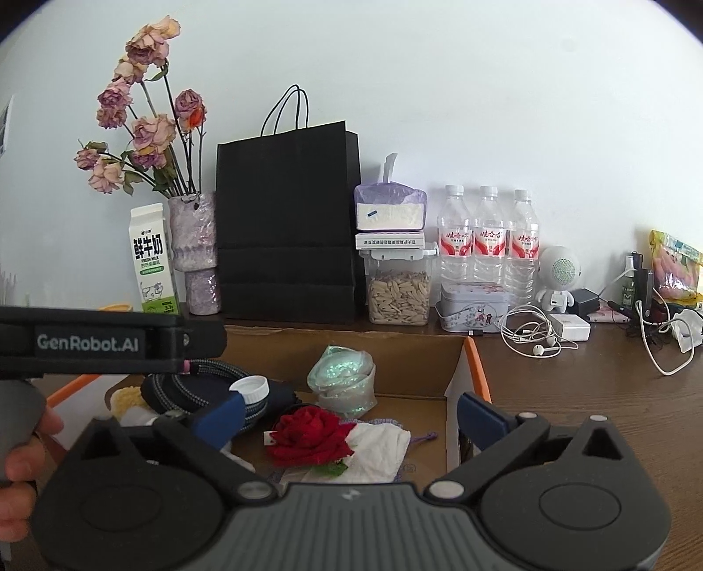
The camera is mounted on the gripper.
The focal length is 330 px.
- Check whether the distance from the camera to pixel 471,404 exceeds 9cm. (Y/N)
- Y
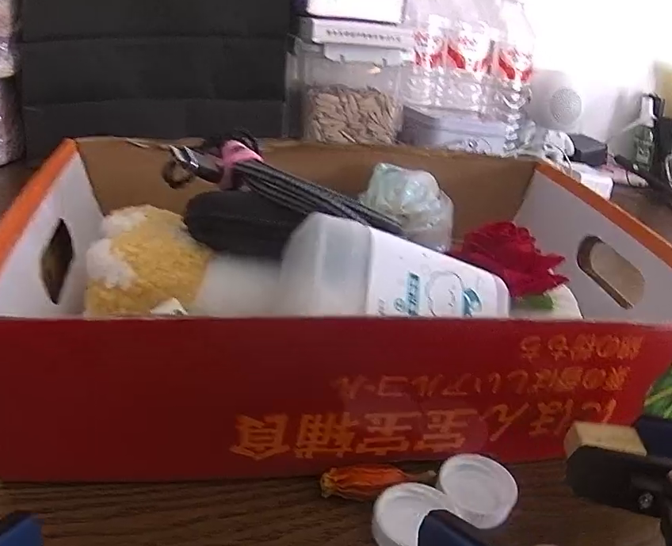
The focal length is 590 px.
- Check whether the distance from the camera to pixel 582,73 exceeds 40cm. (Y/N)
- Y
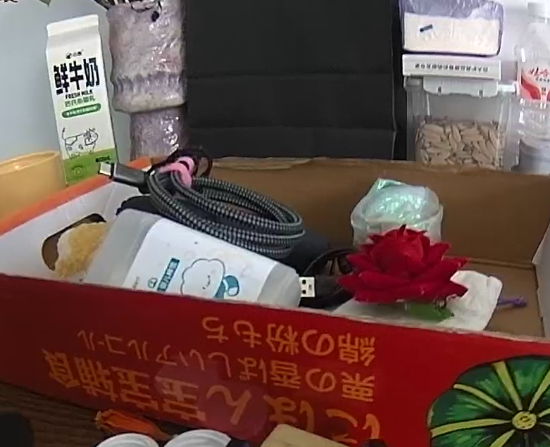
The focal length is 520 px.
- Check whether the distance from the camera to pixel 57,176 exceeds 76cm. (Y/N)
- N
